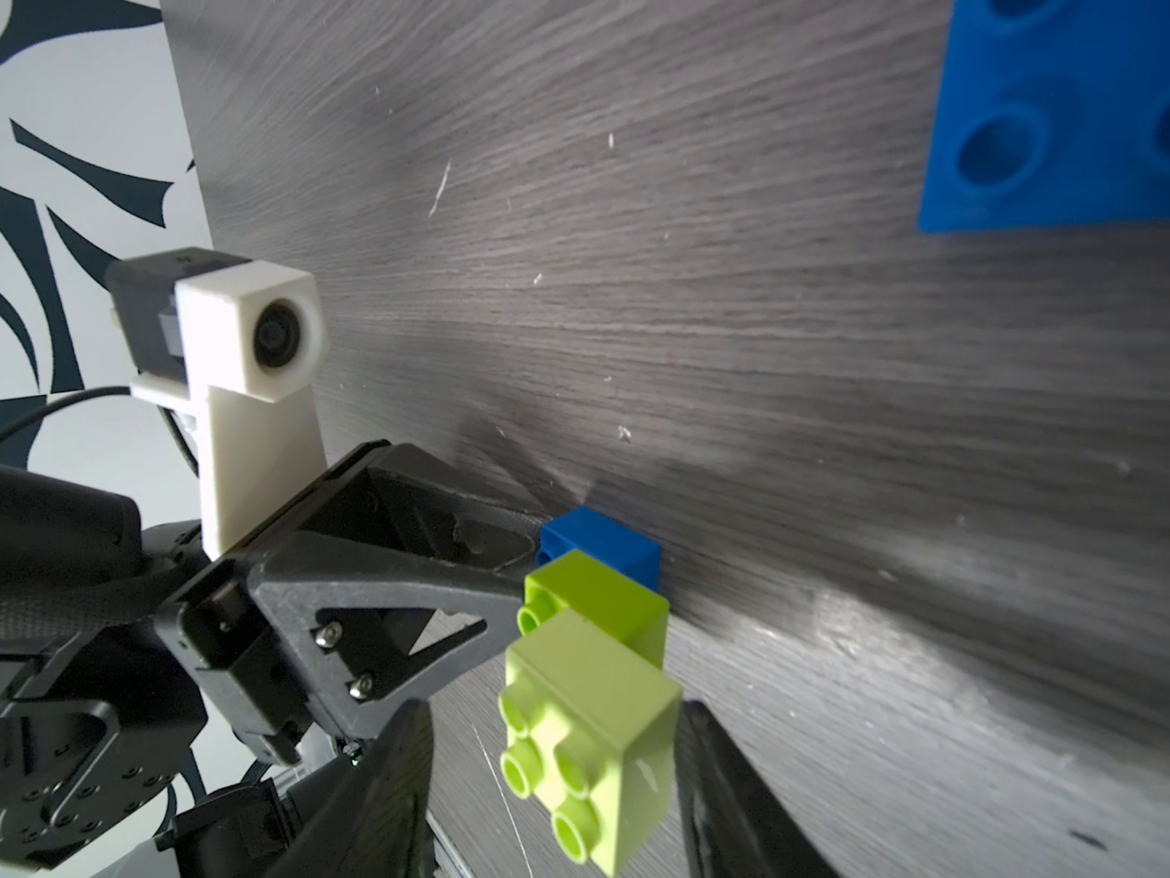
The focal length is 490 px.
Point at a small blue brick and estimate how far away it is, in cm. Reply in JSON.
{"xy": [586, 532], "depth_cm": 15.0}
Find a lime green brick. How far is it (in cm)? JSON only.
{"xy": [591, 705], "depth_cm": 9.3}
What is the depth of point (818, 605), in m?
0.112
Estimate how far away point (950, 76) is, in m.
0.063
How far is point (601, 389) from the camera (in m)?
0.146
